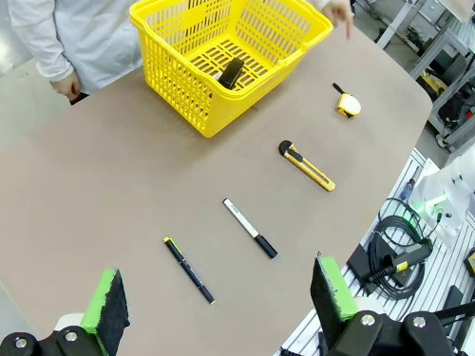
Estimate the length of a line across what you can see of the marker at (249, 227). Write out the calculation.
Physical size ≈ 13.7 cm
Opposite edges: (224, 199), (275, 256)
Size in the image = √((275 − 224)² + (256 − 199)²) = 76 px
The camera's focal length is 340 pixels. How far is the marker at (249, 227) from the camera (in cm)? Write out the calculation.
Distance from the camera = focal length × physical size ÷ size in the image = 340 × 13.7 ÷ 76 = 61.3 cm
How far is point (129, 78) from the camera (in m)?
0.711
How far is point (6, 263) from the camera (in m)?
0.500
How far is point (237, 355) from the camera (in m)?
0.500
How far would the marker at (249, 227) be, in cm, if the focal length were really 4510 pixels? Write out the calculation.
Distance from the camera = focal length × physical size ÷ size in the image = 4510 × 13.7 ÷ 76 = 813.0 cm
